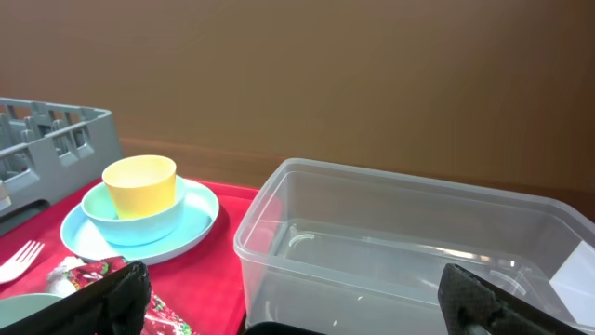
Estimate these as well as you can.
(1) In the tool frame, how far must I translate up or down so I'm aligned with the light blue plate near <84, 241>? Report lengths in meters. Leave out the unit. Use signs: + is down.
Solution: 0.155
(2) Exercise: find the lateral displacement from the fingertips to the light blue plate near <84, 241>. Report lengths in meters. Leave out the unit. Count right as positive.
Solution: -0.249
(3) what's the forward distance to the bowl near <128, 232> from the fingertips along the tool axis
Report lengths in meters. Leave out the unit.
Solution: 0.193
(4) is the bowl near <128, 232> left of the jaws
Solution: yes
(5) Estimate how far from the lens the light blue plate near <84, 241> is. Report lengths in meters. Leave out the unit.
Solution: 0.351
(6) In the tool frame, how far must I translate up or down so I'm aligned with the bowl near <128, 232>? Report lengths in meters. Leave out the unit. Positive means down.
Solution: 0.128
